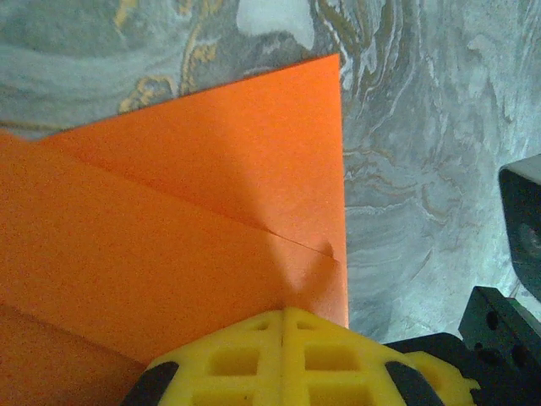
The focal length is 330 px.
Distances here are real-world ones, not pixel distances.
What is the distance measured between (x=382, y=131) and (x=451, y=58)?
0.05 metres

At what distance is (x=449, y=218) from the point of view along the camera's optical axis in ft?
0.60

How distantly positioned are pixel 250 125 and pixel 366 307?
99mm

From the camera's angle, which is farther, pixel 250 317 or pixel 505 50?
pixel 505 50

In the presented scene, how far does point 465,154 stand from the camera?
171 mm

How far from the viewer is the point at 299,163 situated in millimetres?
80

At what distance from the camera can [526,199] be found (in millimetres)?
85

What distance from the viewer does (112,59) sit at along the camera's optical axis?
1.85 inches

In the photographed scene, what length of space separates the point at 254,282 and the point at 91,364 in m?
0.04

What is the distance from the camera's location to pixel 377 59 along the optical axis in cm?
9.3

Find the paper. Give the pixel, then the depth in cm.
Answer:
(194, 203), 6.3 cm

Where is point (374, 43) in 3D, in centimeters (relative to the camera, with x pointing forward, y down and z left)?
(8.9, -4.3, -2.7)

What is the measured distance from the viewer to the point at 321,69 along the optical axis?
2.99 inches

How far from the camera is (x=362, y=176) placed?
104 mm

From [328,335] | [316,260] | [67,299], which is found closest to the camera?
[67,299]

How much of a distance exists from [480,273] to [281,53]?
0.31 metres

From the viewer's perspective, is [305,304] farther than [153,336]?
Yes

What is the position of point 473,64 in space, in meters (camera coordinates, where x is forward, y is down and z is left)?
(0.146, -0.062, -0.089)
